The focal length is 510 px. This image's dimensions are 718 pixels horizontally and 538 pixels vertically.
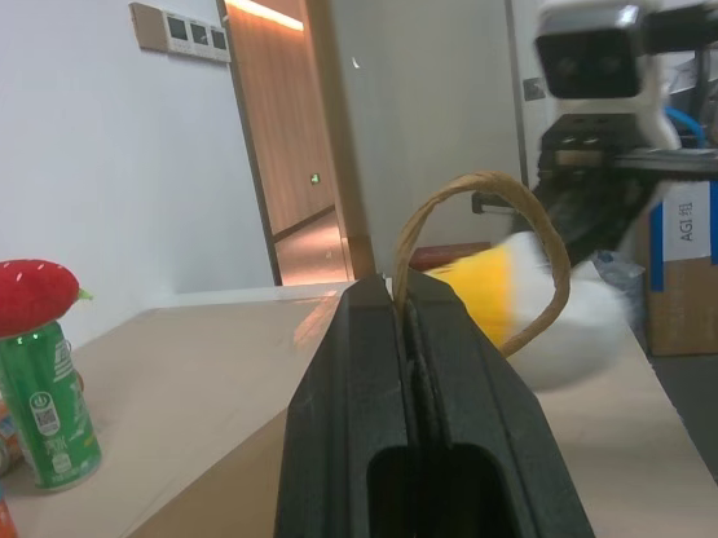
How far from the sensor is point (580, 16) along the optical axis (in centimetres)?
19.9

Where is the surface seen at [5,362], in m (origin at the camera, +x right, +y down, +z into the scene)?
(-0.281, 0.075, 0.391)

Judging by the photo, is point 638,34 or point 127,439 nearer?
point 638,34

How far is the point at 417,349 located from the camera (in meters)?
0.069

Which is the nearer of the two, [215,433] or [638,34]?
[638,34]

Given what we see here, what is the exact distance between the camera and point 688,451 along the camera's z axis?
340 mm

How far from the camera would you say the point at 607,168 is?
22.5 centimetres

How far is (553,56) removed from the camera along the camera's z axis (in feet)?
0.702

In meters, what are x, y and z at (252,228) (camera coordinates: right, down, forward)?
(-0.274, -0.105, 1.301)

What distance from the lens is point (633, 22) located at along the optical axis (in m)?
0.190

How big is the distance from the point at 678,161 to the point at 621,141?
0.079 ft

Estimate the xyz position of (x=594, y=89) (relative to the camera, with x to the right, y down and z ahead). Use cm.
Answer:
(10.2, -7.8, 22.1)

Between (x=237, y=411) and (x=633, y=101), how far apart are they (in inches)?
16.95

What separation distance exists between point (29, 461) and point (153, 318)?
0.454 meters

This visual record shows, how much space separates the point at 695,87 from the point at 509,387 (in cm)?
29.9

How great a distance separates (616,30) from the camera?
19.1 centimetres

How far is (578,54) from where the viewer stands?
20.8 centimetres

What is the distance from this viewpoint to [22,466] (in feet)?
1.480

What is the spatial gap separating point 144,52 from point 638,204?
98.5cm

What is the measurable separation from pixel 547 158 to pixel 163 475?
381 millimetres

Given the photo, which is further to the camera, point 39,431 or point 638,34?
point 39,431
